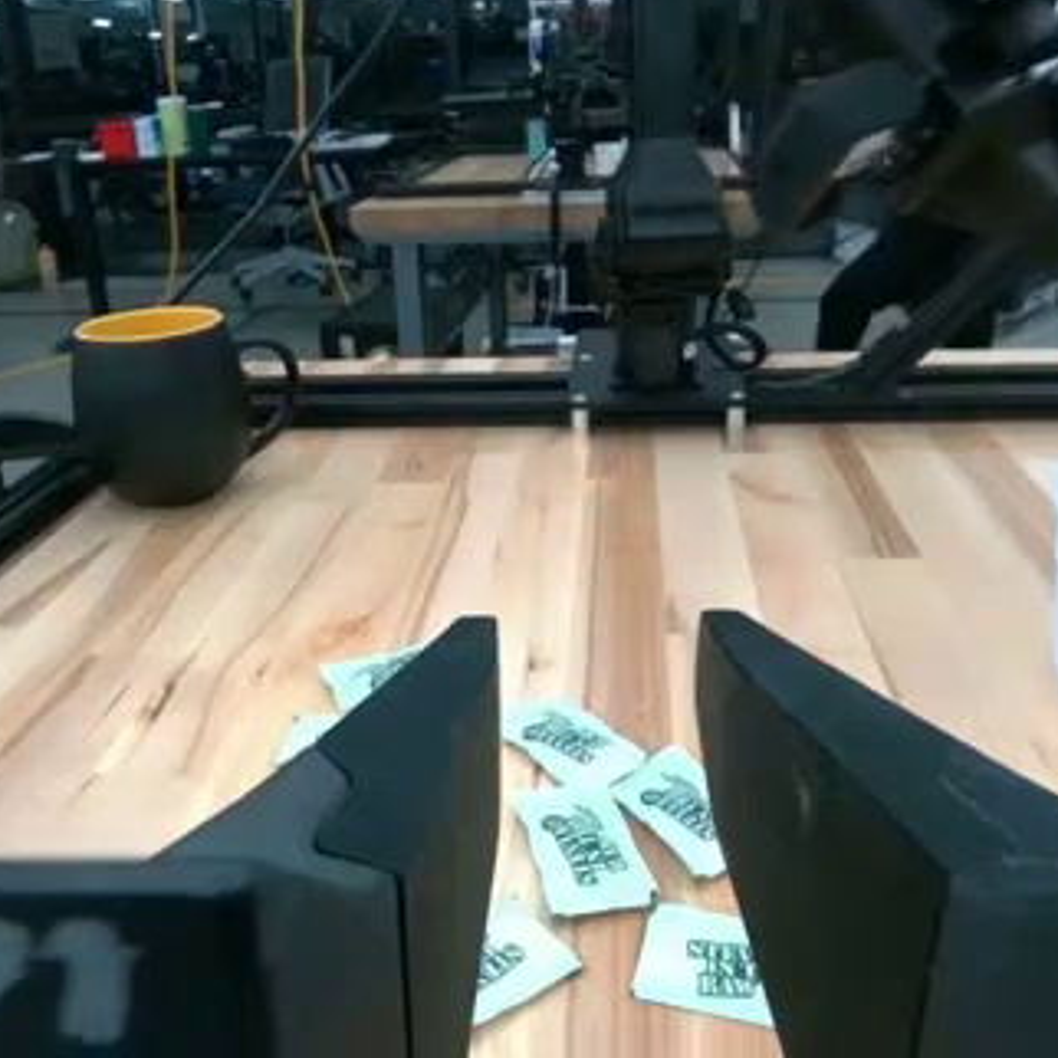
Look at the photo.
Teleop here, how wide is the pale packet at (x=593, y=872) so I can set the jaws?
A. 5 cm
B. 3 cm
C. 2 cm
B. 3 cm
Give the depth of the pale packet at (x=593, y=872) relative to the camera.
A. 9 cm
B. 34 cm
C. 18 cm
D. 5 cm
B. 34 cm
